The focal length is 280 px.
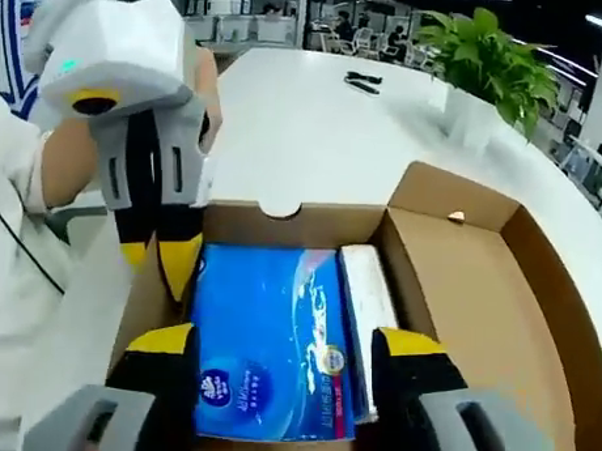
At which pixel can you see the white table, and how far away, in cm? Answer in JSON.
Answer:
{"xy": [319, 149], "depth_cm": 44.4}

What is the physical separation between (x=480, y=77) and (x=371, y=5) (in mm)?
5190

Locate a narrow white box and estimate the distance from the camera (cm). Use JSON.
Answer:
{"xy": [369, 293], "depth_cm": 16.7}

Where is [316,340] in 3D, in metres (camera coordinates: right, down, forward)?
(0.009, 0.066, 0.148)

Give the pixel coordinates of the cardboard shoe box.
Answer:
(516, 280)

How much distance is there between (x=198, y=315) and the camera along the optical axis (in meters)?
0.151

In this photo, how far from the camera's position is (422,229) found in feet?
0.612

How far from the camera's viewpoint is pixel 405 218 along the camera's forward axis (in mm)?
189

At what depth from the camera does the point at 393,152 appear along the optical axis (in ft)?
1.554

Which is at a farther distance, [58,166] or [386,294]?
[58,166]

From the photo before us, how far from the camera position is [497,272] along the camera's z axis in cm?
18.1

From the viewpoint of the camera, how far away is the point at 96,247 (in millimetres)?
239

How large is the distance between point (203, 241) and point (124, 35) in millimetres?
148

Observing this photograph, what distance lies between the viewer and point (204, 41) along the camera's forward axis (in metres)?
1.833

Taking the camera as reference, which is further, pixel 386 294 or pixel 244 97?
pixel 244 97

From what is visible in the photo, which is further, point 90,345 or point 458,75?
point 458,75

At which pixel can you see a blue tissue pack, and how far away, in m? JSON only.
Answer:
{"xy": [274, 339], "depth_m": 0.144}

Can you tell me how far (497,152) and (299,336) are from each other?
0.756 metres

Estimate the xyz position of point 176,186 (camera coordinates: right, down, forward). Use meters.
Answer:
(-0.072, -0.022, 0.147)

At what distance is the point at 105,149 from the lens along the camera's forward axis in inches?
5.40

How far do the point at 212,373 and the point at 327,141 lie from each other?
42.1cm
